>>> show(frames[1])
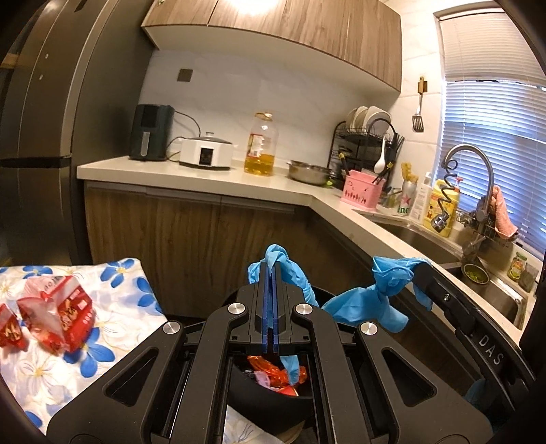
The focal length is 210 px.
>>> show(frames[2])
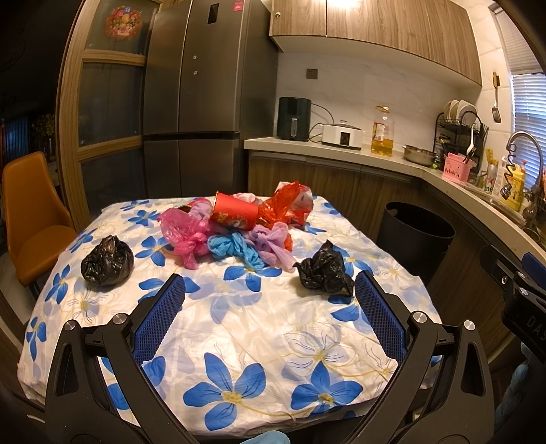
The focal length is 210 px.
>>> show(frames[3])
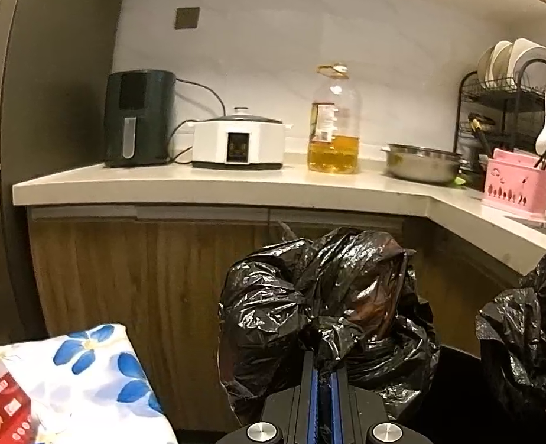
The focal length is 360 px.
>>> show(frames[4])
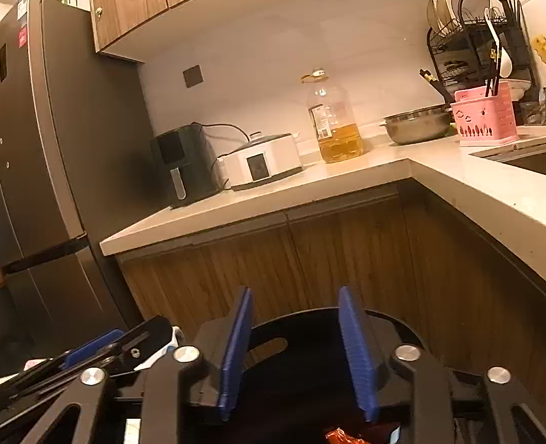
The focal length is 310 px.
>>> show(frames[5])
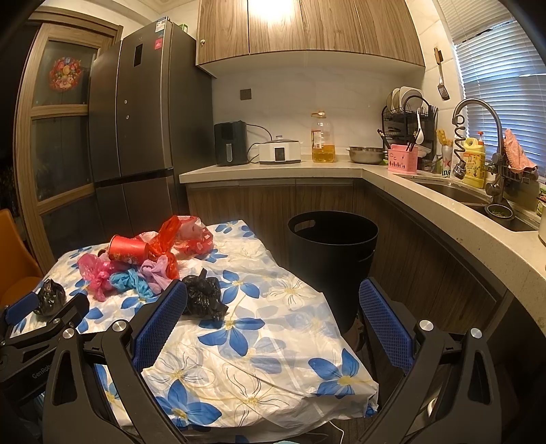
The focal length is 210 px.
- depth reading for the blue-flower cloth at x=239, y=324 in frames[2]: 25.3 centimetres
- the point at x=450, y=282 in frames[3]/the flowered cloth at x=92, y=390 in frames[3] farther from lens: the point at x=450, y=282 in frames[3]
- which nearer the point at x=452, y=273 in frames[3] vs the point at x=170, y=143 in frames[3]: the point at x=452, y=273 in frames[3]
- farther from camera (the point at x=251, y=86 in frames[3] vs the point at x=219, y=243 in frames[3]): the point at x=251, y=86 in frames[3]
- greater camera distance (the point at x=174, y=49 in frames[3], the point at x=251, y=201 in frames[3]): the point at x=174, y=49 in frames[3]
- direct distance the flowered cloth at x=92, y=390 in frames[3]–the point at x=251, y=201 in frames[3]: 49.3 centimetres
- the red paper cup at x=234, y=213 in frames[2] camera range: 37.0 centimetres
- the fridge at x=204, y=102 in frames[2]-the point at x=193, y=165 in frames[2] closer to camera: the fridge at x=204, y=102 in frames[2]
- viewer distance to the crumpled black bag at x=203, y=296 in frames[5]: 32.1 centimetres
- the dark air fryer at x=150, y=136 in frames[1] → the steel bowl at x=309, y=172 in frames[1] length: 86.8 centimetres
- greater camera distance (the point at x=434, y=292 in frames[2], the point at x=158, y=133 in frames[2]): the point at x=158, y=133 in frames[2]
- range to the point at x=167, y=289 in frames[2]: 9.0 centimetres
